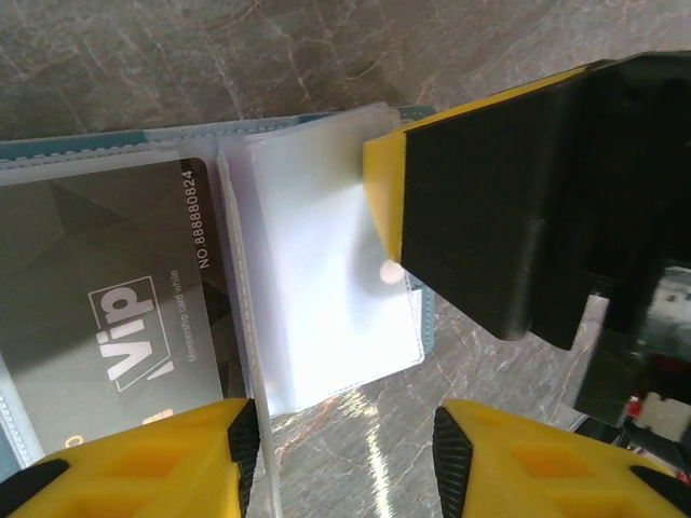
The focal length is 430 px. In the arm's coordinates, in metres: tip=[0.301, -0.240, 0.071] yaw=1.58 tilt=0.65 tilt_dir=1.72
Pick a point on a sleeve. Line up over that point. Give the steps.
Sleeve: pixel (325, 291)
Spot straight below the gripper: (252, 330)
Gap right in the image ≈ 0.026 m
Gap up in the image ≈ 0.006 m
Image right, in the arm's axes = (cos(yaw), sin(yaw)) = (cos(1.58), sin(1.58)) = (-0.009, 1.000)
Image up, in the arm's axes = (-sin(yaw), cos(yaw)) = (-1.000, -0.009)
Move = gap right * image right + gap up * image up = 0.026 * (-0.009, 1.000) + 0.006 * (-1.000, -0.009) = (-0.006, 0.026) m
New position = tip + move = (0.301, -0.240) + (-0.006, 0.026) = (0.295, -0.214) m
Distance to move = sqrt((-0.006)^2 + 0.026^2) = 0.027 m
Lined up to begin with (within 0.02 m)? 0.027 >= 0.02, so no
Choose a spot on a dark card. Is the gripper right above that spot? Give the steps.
Dark card: pixel (109, 313)
Spot straight below the gripper: (252, 330)
Gap right in the image ≈ -0.036 m
Gap up in the image ≈ 0.016 m
Image right, in the arm's axes = (cos(yaw), sin(yaw)) = (cos(1.58), sin(1.58)) = (-0.009, 1.000)
Image up, in the arm's axes = (-sin(yaw), cos(yaw)) = (-1.000, -0.009)
Move = gap right * image right + gap up * image up = -0.036 * (-0.009, 1.000) + 0.016 * (-1.000, -0.009) = (-0.016, -0.036) m
New position = tip + move = (0.301, -0.240) + (-0.016, -0.036) = (0.285, -0.276) m
Distance to move = sqrt((-0.016)^2 + (-0.036)^2) = 0.039 m
Lined up (within 0.02 m)? 0.039 >= 0.02, so no
